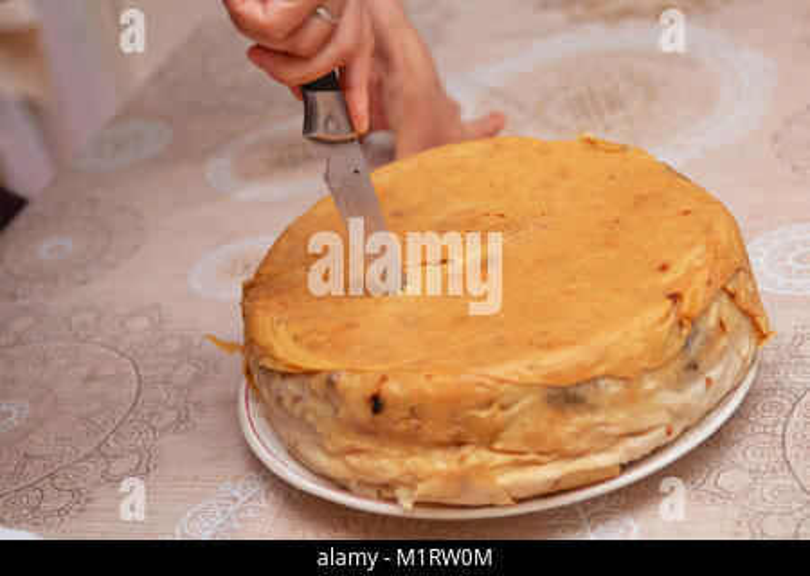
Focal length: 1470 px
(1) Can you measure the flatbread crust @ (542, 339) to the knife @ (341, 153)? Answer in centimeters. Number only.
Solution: 14.9
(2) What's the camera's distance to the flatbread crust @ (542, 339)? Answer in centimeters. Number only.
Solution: 69.0
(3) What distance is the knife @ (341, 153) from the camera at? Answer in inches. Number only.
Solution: 29.7
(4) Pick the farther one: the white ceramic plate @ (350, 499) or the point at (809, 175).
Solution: point at (809, 175)
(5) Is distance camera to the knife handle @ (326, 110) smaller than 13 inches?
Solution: no
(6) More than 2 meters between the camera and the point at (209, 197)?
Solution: no
